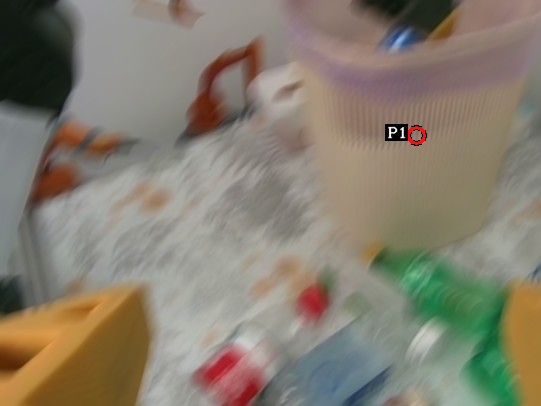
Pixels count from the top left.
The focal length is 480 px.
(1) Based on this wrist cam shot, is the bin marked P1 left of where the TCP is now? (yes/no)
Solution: No.
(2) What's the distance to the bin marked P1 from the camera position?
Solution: 18.4 inches.
